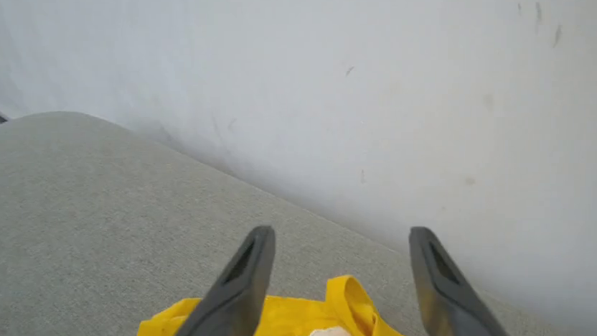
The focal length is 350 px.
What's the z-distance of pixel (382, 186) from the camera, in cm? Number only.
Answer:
41
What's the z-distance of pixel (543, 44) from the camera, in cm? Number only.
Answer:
25
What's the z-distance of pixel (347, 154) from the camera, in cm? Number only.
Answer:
42
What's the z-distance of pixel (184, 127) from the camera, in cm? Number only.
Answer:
60
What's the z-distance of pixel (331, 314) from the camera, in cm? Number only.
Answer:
26
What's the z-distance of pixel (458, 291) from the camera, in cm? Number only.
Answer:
8
